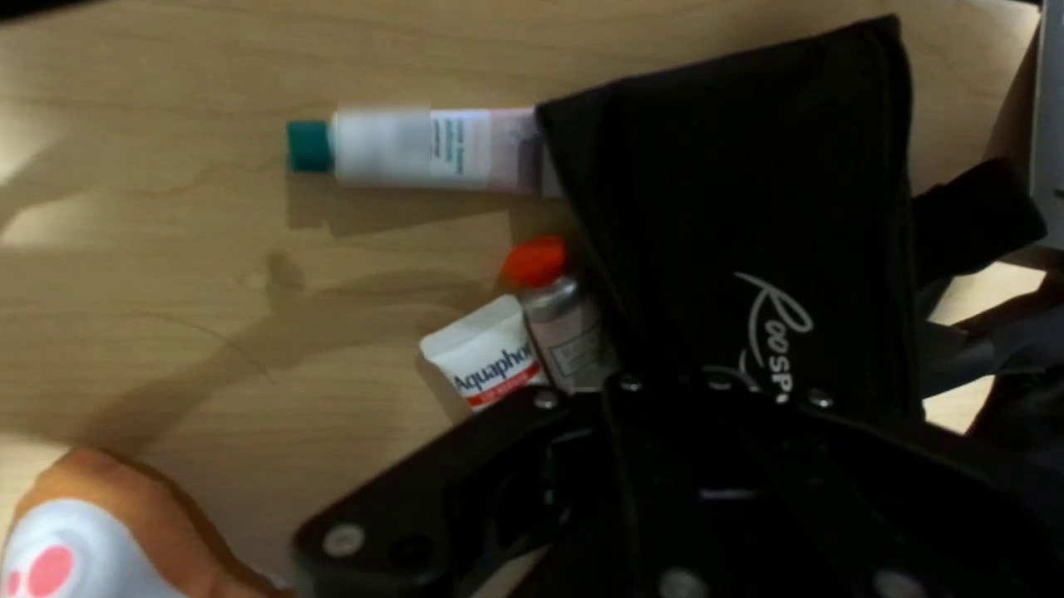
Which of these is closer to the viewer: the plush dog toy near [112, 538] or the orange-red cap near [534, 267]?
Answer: plush dog toy
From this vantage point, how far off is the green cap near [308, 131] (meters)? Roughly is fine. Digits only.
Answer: 0.13
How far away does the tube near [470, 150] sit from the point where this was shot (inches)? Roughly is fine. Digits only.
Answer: 6
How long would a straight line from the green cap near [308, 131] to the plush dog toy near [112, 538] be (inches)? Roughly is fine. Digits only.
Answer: 4
